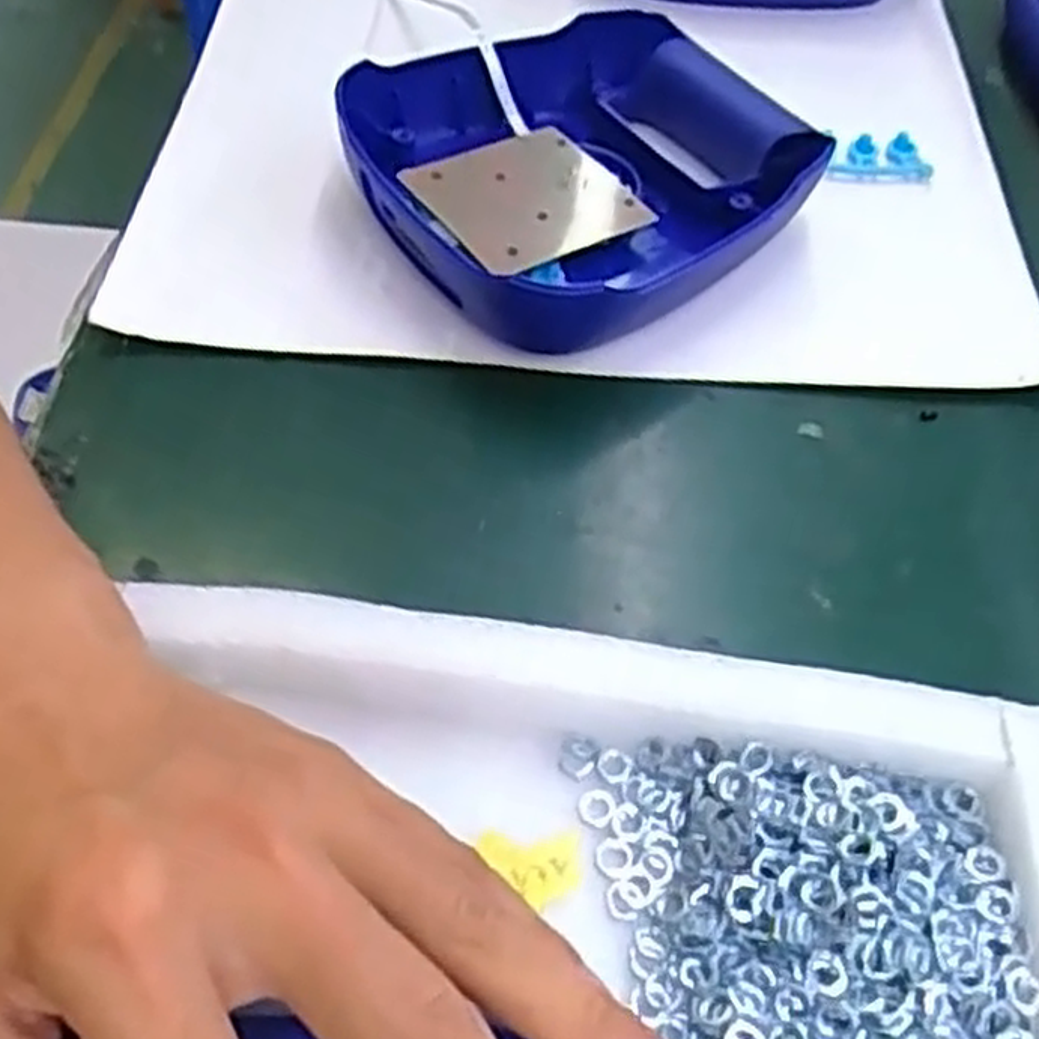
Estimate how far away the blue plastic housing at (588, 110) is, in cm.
48.0
